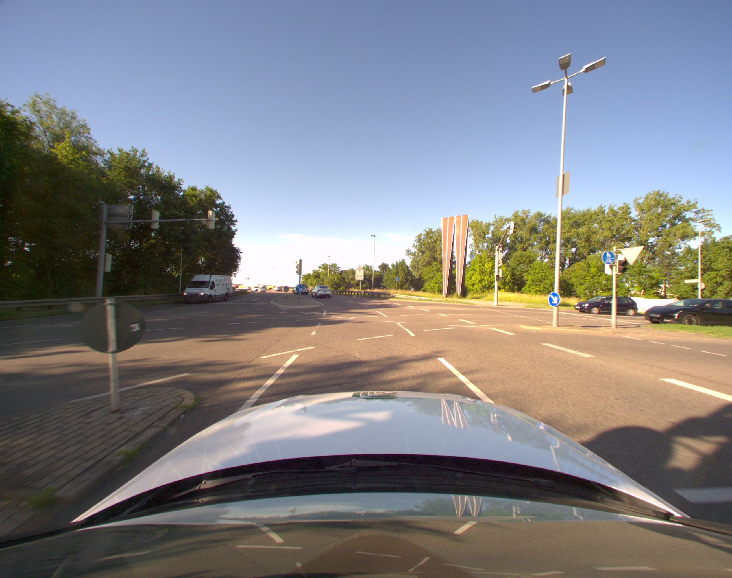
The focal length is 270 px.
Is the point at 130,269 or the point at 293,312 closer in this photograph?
the point at 293,312

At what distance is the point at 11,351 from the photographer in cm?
618

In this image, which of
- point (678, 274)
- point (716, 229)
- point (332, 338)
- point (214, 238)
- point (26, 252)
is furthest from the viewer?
point (716, 229)

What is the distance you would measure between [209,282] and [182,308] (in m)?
7.55

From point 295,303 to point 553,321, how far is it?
18.1 m

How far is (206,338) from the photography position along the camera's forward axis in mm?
8129

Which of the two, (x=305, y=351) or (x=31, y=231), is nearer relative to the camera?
(x=305, y=351)

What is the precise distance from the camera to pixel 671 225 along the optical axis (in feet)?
215

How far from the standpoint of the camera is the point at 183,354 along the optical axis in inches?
242

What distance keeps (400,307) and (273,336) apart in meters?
13.3

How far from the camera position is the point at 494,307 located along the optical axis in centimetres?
2315

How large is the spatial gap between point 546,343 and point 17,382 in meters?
10.8

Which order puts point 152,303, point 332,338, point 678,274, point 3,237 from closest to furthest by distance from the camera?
point 332,338 < point 3,237 < point 152,303 < point 678,274

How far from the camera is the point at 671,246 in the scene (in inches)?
2536

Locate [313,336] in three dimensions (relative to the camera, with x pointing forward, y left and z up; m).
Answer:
(8.56, 1.80, -1.53)

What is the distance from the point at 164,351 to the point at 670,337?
50.0 ft

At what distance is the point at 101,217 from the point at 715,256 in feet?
265

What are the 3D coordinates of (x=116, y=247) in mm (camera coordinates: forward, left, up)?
(22911, 21272, 3273)

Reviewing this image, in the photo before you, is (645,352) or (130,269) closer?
(645,352)

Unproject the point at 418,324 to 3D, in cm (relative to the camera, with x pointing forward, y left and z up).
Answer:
(1183, -207, -157)

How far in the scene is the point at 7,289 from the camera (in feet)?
50.4

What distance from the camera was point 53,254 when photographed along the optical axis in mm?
17628

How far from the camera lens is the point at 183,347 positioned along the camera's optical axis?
6.86 metres
